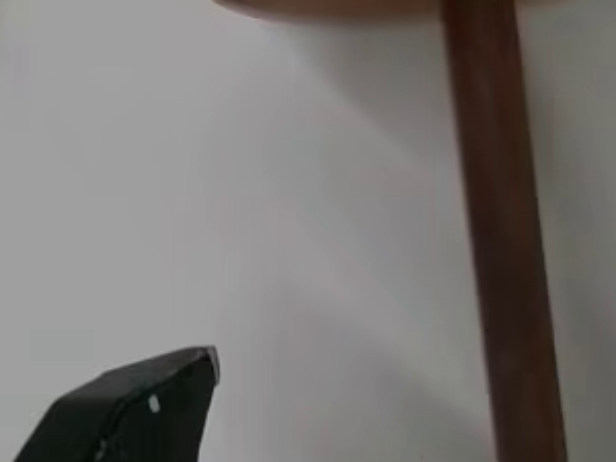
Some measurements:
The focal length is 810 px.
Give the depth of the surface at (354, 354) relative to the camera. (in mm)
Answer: Approximately 154 millimetres.
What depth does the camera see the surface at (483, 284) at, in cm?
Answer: Roughly 11.1 centimetres.
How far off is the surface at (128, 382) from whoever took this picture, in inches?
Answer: I'd estimate 3.3 inches.
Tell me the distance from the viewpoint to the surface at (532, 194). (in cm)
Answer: 11.3 centimetres from the camera.
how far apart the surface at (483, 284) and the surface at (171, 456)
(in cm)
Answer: 4.9 centimetres or so.
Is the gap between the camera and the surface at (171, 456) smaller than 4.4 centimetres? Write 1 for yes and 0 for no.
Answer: 0
